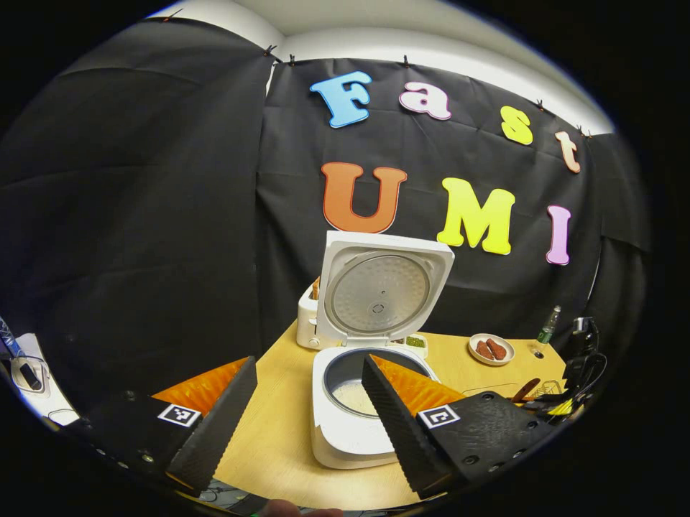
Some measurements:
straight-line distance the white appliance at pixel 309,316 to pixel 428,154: 757 mm
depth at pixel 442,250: 355 mm
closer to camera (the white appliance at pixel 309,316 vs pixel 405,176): the white appliance at pixel 309,316
